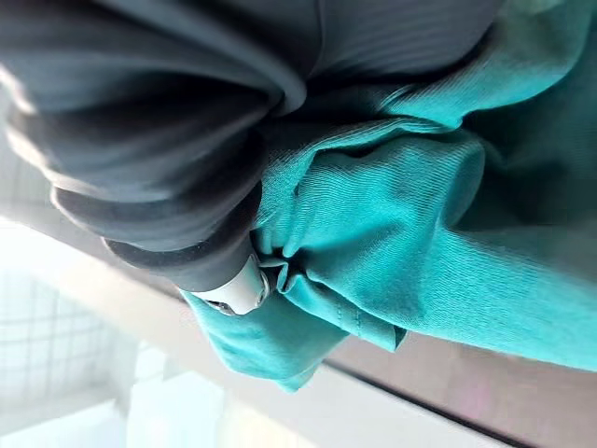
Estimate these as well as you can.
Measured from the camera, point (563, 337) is 8.4 cm away.
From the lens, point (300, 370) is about 13.8 cm away.
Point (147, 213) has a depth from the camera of 6.0 cm.
